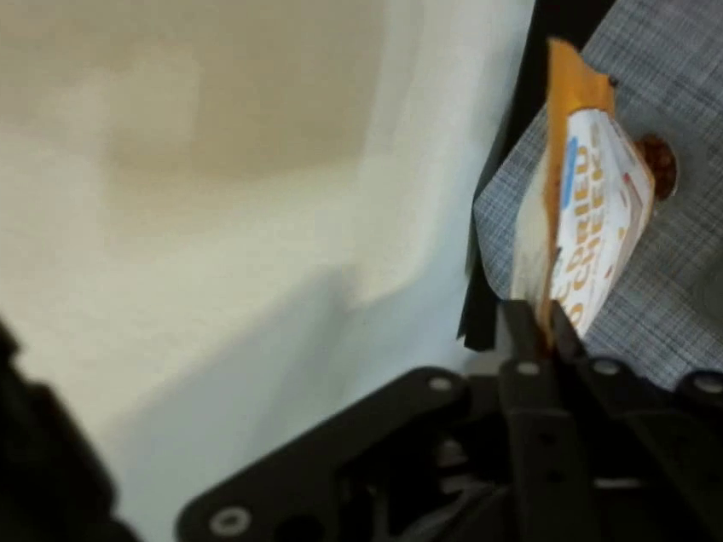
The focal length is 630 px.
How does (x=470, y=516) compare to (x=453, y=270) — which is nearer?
(x=470, y=516)

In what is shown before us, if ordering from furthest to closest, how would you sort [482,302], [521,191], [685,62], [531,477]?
[482,302] → [521,191] → [685,62] → [531,477]

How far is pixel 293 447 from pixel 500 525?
0.115 feet

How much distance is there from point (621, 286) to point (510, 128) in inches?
7.28

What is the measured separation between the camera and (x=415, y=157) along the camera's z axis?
51.8 cm

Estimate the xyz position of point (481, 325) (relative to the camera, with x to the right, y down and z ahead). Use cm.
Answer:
(12.9, 5.8, 66.5)

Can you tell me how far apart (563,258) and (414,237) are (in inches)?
15.84

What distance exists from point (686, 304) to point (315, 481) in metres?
0.536

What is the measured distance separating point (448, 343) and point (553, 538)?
25.02 inches

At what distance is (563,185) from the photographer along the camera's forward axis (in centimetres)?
15.1

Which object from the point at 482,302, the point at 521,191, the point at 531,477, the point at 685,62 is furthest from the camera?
the point at 482,302

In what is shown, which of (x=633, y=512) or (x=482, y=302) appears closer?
(x=633, y=512)

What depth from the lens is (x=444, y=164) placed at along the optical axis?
552mm

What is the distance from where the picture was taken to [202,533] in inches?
3.31

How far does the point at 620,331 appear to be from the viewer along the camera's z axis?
57.8cm

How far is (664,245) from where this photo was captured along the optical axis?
536mm

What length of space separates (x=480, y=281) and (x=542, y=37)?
246 mm

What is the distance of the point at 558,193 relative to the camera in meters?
0.152

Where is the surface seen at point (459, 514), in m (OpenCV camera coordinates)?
(0.015, 0.036, 0.091)

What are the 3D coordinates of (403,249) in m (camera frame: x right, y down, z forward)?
(0.038, -0.019, 0.554)

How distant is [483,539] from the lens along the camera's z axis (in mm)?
84

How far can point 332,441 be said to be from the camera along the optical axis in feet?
0.337

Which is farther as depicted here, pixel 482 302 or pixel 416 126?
pixel 482 302
